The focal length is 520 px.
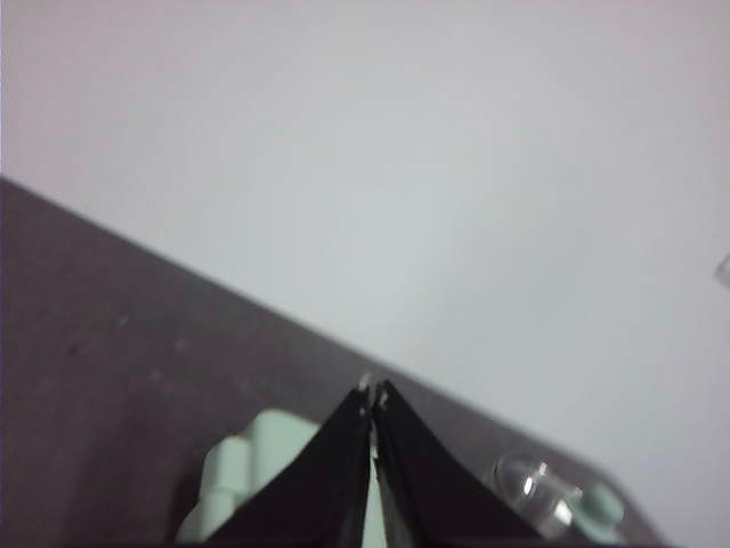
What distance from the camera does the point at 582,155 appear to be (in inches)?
31.10

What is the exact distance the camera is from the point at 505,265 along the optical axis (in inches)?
33.41

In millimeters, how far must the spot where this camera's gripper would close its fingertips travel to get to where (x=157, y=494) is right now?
346

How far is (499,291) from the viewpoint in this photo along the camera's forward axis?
2.848 feet

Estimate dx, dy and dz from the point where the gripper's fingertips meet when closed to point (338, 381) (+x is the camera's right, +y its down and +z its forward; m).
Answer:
(-0.051, 0.122, 0.608)

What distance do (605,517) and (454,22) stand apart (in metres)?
0.58

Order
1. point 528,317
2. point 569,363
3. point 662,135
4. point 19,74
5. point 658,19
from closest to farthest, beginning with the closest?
point 19,74 < point 658,19 < point 662,135 < point 528,317 < point 569,363

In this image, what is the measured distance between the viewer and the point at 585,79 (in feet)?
2.42

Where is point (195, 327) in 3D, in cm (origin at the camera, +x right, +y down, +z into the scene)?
(-21.4, 6.3, 62.4)

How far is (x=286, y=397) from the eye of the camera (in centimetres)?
61.6

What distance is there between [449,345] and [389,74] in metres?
0.46

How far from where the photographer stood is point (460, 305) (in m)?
0.86

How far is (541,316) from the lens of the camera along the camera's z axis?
909mm

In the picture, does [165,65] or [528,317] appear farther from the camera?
[528,317]

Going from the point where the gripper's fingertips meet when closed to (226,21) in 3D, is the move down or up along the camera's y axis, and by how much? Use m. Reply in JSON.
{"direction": "up", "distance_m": 0.333}

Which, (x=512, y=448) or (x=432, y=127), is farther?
(x=512, y=448)

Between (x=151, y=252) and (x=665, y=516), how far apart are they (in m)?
1.29

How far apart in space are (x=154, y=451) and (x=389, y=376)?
0.48 meters

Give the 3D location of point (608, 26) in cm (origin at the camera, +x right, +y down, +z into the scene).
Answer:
(32.2, -34.0, 71.3)

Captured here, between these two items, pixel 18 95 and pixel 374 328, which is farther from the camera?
pixel 374 328

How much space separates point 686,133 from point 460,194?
14.57 inches

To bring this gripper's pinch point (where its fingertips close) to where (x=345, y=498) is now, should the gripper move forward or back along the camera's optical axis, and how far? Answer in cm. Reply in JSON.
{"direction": "back", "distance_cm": 4.4}

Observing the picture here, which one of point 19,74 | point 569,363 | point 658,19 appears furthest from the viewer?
point 569,363

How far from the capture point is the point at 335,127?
0.70m

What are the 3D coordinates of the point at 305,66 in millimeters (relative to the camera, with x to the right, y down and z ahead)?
(-87, -264, 661)

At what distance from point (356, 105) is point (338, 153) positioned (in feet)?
0.22

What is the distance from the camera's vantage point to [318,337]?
0.82 meters
